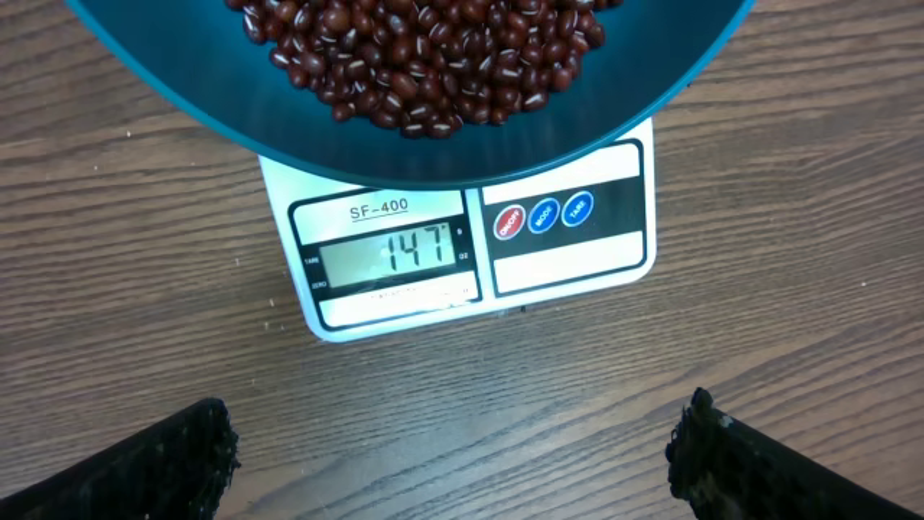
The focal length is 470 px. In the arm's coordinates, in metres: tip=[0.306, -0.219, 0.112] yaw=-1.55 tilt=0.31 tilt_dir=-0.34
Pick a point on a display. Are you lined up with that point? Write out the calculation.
Display: at (412, 250)
Going straight down, the gripper lands at: (434, 301)
Error right in the image: about -0.009 m
Error up in the image: about 0.022 m
Image right, in the arm's axes = (cos(yaw), sin(yaw)) = (cos(-1.55), sin(-1.55)) = (0.021, -1.000)
Image up, in the arm's axes = (-sin(yaw), cos(yaw)) = (1.000, 0.021)
Move = error right * image right + error up * image up = -0.009 * (0.021, -1.000) + 0.022 * (1.000, 0.021) = (0.022, 0.009) m
Target = tip + move = (0.306, -0.219) + (0.022, 0.009) = (0.328, -0.210) m
Distance to move = sqrt(0.022^2 + 0.009^2) = 0.024 m
Lined up (within 0.02 m)? 0.024 >= 0.02, so no
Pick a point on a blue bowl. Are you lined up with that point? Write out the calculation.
Blue bowl: at (178, 38)
Going straight down, the gripper lands at: (434, 301)
Error right in the image: about -0.064 m
Error up in the image: about 0.083 m
Image right, in the arm's axes = (cos(yaw), sin(yaw)) = (cos(-1.55), sin(-1.55)) = (0.021, -1.000)
Image up, in the arm's axes = (-sin(yaw), cos(yaw)) = (1.000, 0.021)
Move = error right * image right + error up * image up = -0.064 * (0.021, -1.000) + 0.083 * (1.000, 0.021) = (0.082, 0.066) m
Target = tip + move = (0.306, -0.219) + (0.082, 0.066) = (0.388, -0.153) m
Distance to move = sqrt(0.082^2 + 0.066^2) = 0.105 m
Lined up (within 0.02 m)? 0.105 >= 0.02, so no
